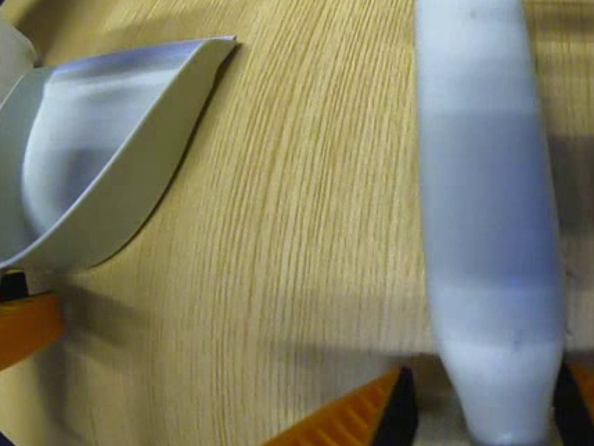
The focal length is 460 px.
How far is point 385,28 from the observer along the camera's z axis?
20.4 centimetres

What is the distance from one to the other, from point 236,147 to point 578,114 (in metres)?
0.16

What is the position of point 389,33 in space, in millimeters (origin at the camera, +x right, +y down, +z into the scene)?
(39, -104, 202)

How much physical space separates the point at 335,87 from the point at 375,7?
5.7cm

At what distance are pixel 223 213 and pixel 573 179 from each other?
0.510ft

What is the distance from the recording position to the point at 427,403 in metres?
0.15

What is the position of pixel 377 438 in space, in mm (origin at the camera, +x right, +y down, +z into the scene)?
(16, 62, 103)

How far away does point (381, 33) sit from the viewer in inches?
8.03

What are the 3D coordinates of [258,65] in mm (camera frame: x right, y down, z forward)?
(-25, -93, 231)

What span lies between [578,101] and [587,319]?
10.3 cm

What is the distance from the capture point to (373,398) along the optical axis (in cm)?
12.4

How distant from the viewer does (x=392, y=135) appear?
0.19m

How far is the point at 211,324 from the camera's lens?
0.680ft

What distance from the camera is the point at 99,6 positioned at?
349mm

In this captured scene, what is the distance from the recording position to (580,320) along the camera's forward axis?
13.9cm

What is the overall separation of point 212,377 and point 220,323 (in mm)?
30

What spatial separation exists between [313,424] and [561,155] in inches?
5.61

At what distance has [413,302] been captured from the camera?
169mm
